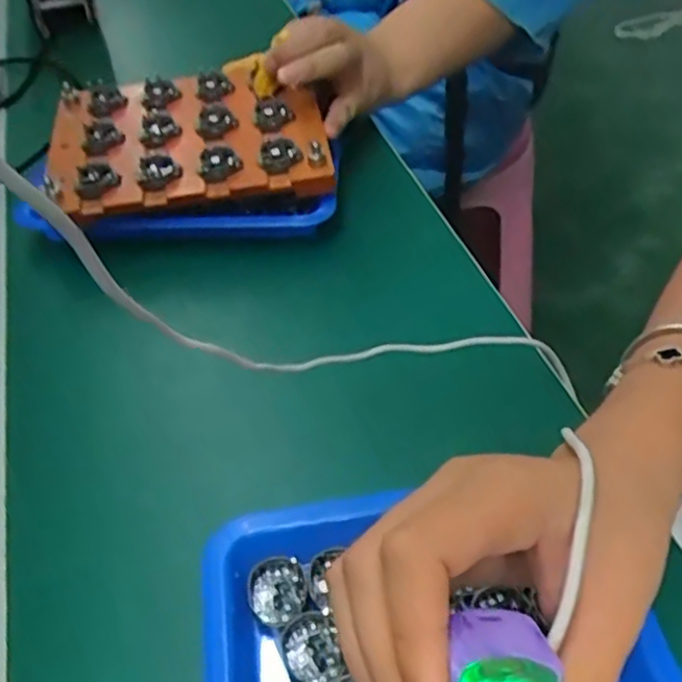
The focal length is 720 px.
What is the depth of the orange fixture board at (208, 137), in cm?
48.5
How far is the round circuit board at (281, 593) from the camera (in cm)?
30.6
